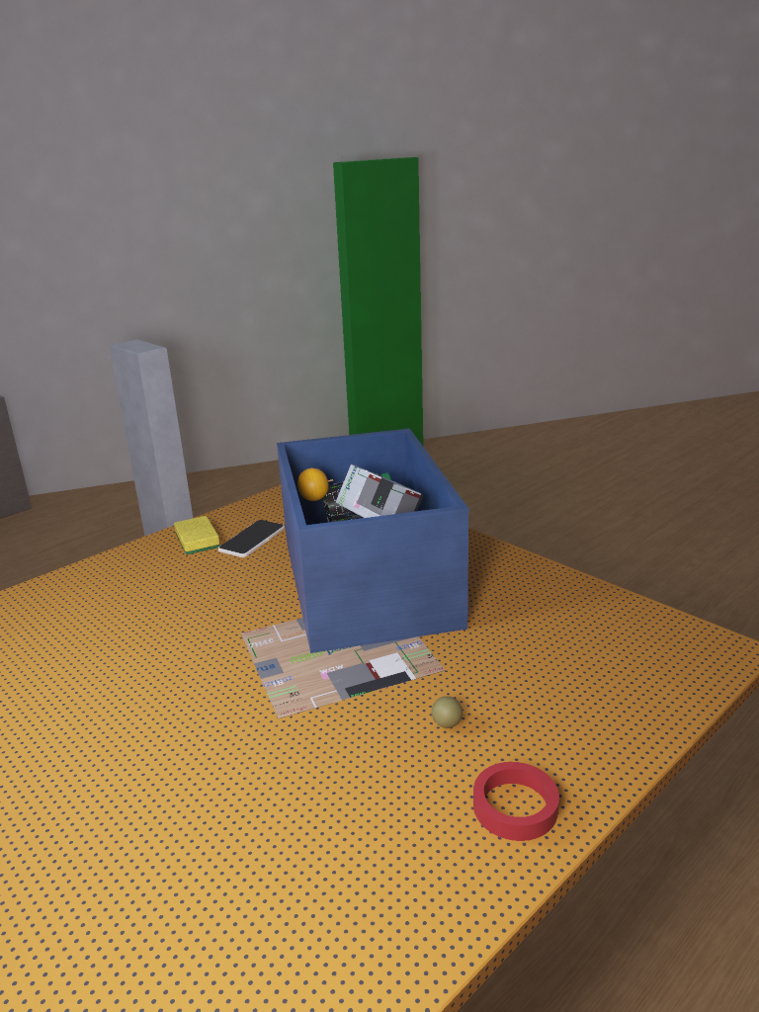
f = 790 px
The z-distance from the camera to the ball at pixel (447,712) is 1.06 m.
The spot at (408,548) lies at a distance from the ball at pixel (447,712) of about 0.26 m.
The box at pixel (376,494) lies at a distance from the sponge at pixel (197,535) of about 0.47 m.
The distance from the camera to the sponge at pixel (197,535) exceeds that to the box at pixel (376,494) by 0.29 m.
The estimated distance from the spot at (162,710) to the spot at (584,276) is 3.61 m.
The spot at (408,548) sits 1.21 m from the camera.
